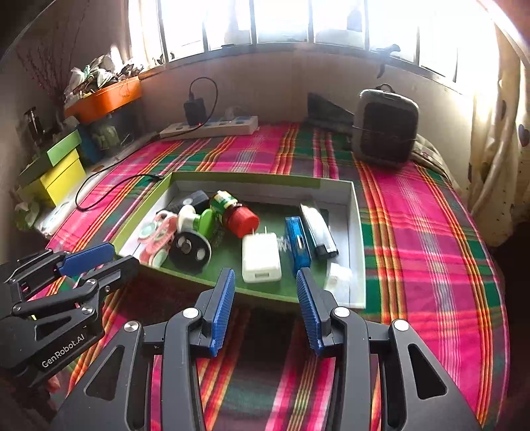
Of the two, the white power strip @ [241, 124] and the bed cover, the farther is the white power strip.
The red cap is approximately 27 mm in width.
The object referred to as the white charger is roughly 45 mm long.
